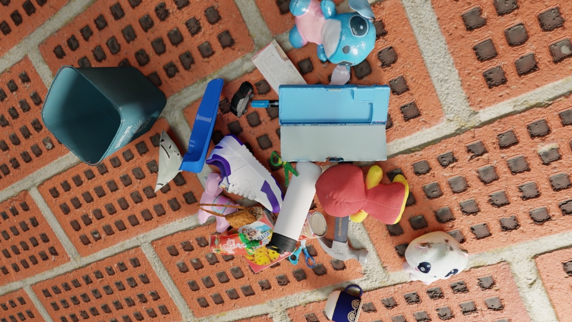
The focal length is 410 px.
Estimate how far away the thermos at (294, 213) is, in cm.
101.3
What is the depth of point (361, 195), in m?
0.900
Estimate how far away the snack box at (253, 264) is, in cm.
114.4
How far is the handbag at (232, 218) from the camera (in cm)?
102.9
